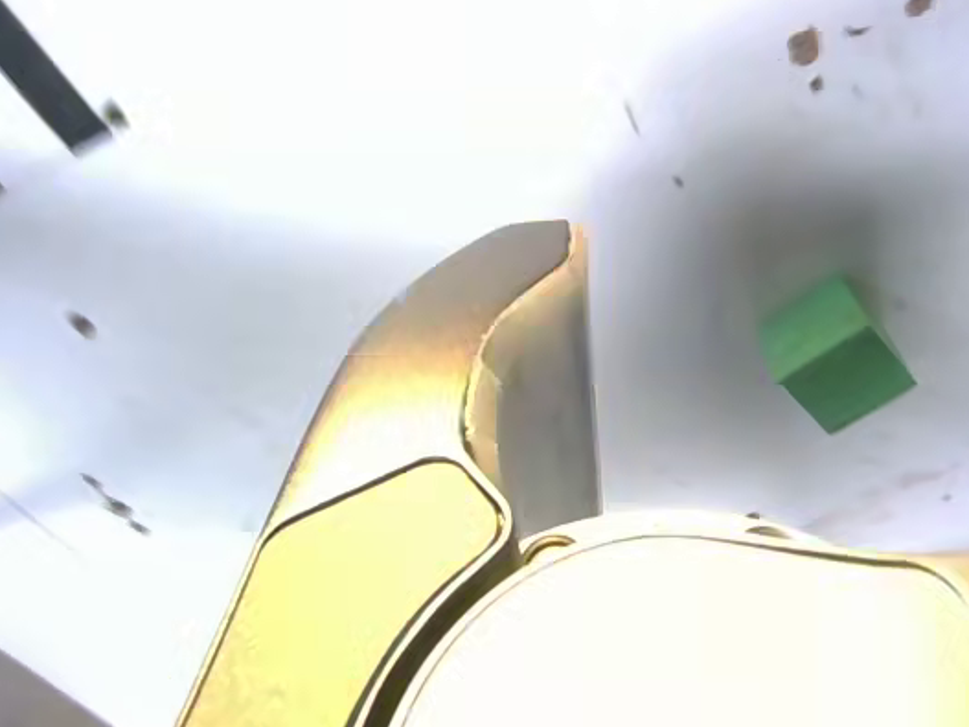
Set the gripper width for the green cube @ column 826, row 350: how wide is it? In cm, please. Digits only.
4.3
